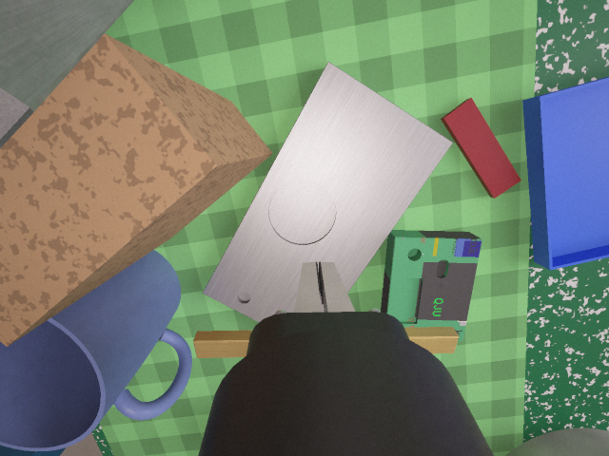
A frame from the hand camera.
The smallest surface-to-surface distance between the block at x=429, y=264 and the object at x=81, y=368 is 15.4 cm.
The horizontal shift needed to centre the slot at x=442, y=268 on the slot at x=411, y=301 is 3.5 cm.
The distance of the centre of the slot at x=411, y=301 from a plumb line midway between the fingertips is 9.2 cm.
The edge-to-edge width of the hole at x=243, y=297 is 1.1 cm.
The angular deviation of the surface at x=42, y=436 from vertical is 0°.
